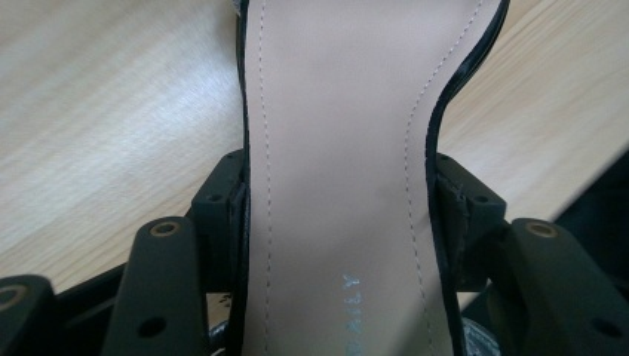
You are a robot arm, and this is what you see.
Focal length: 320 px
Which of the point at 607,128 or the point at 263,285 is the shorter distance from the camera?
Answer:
point at 263,285
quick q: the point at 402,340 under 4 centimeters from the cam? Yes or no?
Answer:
no
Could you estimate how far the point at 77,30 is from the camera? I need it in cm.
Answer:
11.4
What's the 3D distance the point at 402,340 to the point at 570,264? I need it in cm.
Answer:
3.8
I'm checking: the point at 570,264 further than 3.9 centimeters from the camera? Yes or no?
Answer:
yes
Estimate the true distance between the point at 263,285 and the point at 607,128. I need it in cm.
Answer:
19.3
